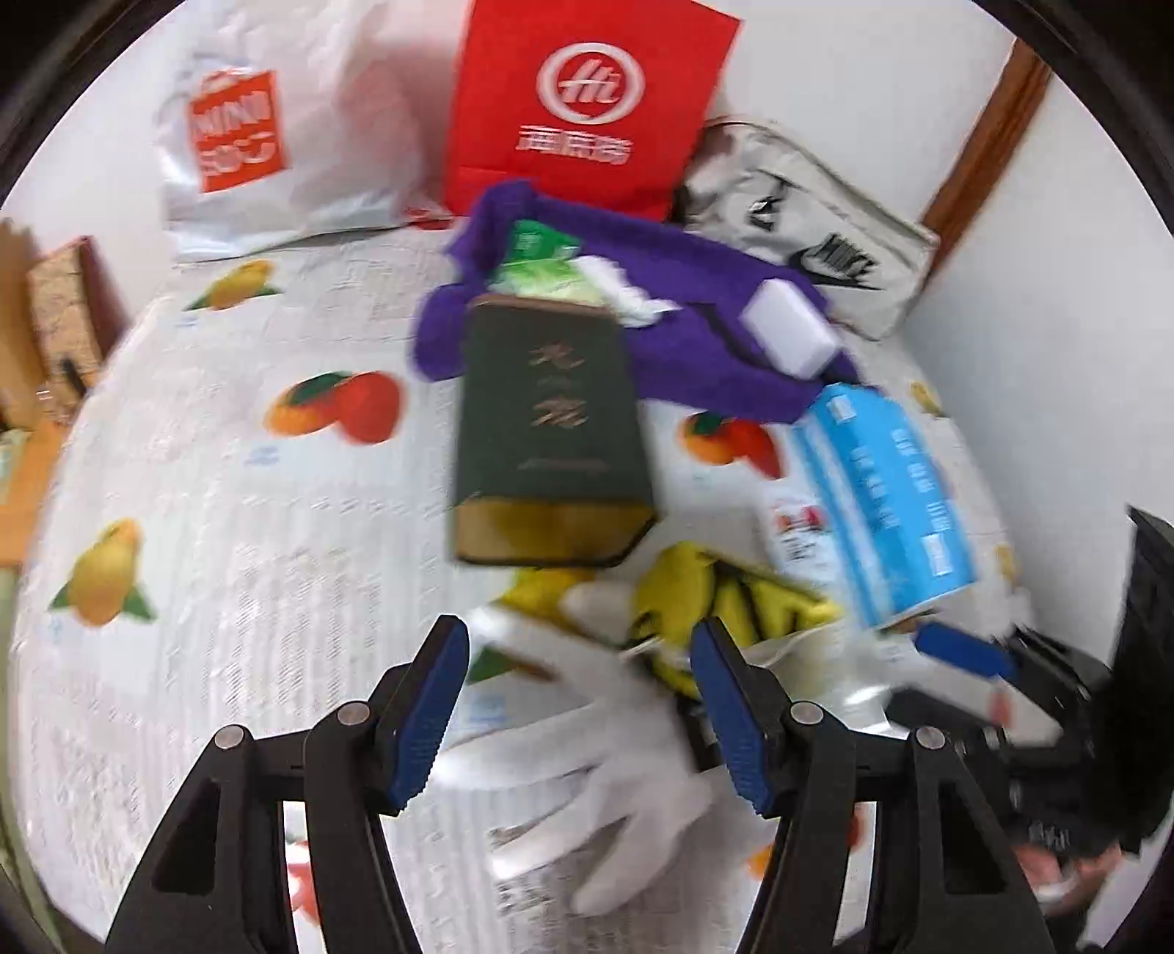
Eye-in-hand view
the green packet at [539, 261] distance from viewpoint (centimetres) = 28
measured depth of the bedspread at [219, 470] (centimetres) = 18
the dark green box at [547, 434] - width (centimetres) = 7
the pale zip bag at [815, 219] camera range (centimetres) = 35
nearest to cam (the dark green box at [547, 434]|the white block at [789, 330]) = dark green box
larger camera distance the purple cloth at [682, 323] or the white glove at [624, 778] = purple cloth
